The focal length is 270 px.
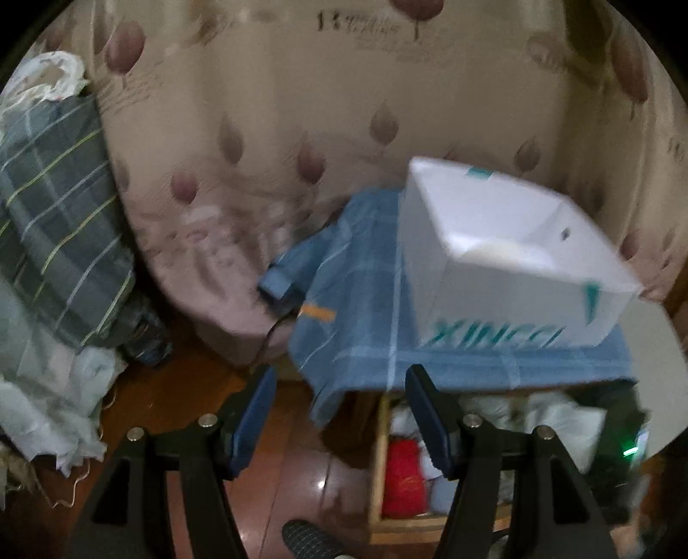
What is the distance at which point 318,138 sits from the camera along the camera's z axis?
0.428m

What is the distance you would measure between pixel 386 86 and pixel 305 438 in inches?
32.61

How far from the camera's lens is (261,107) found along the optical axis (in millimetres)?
352

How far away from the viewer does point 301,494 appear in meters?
0.530

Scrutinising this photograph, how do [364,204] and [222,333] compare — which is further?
[222,333]

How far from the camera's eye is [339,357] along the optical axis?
0.861ft

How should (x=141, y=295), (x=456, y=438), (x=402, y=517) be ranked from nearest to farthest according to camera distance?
(x=456, y=438), (x=402, y=517), (x=141, y=295)

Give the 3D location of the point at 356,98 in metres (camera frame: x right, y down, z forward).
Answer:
(0.029, -0.358, 0.378)

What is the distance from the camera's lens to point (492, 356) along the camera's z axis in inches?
9.59

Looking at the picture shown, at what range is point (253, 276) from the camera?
58.4cm

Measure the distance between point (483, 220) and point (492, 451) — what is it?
0.403m

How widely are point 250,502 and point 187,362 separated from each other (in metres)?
0.509

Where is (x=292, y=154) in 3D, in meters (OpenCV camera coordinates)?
(-0.088, -0.261, 0.428)

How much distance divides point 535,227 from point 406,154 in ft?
0.935

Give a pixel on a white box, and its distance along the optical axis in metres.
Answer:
[508,297], 0.197 metres

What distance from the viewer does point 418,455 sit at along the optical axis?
338 mm

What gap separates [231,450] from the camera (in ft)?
0.213

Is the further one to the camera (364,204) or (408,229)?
(364,204)

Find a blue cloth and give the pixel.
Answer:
(366, 310)
